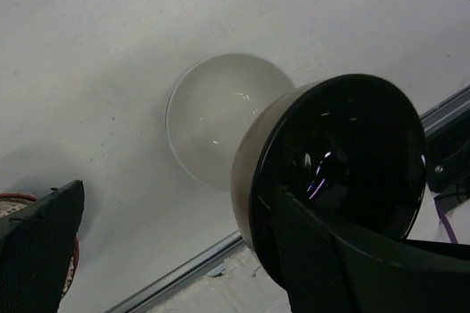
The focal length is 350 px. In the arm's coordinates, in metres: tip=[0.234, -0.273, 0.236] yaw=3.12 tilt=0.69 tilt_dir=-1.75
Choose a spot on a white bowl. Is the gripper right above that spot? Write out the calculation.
White bowl: pixel (213, 118)
Where the gripper would land: (154, 135)
Offset right in the image ≈ 0.065 m
Offset up in the image ≈ 0.018 m
Image right, in the arm's axes = (cos(yaw), sin(yaw)) = (cos(3.12), sin(3.12)) = (-1.000, 0.022)
Image up, in the arm's axes = (-sin(yaw), cos(yaw)) = (-0.022, -1.000)
Move = offset right × image right + offset up × image up = 0.065 × (-1.000, 0.022) + 0.018 × (-0.022, -1.000) = (-0.065, -0.017) m
Goal = tip + move = (0.234, -0.273) + (-0.065, -0.017) = (0.169, -0.290) m
Length of the move = √((-0.065)² + (-0.017)²) = 0.067 m
Lined up (within 0.02 m)? 0.067 ≥ 0.02, so no
